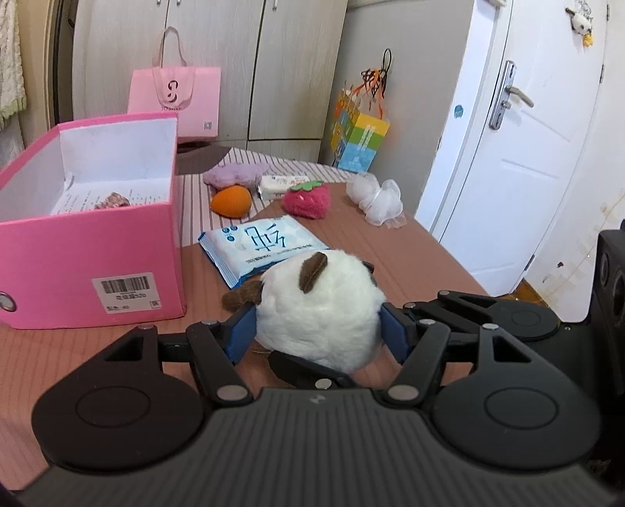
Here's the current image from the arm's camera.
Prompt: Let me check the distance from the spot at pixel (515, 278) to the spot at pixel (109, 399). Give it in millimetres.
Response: 1685 millimeters.

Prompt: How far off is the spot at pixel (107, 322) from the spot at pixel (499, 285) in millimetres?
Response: 1539 millimeters.

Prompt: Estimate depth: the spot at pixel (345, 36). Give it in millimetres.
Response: 1040 millimeters.

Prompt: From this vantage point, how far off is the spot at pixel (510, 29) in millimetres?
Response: 503 millimeters.

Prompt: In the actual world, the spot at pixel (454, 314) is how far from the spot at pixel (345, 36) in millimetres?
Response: 1288 millimeters.

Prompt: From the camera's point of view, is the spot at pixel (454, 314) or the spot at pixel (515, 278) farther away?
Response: The spot at pixel (515, 278).

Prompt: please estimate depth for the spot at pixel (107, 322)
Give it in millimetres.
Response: 188 millimeters.

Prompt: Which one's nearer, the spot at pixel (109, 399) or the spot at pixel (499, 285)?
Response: The spot at pixel (109, 399).

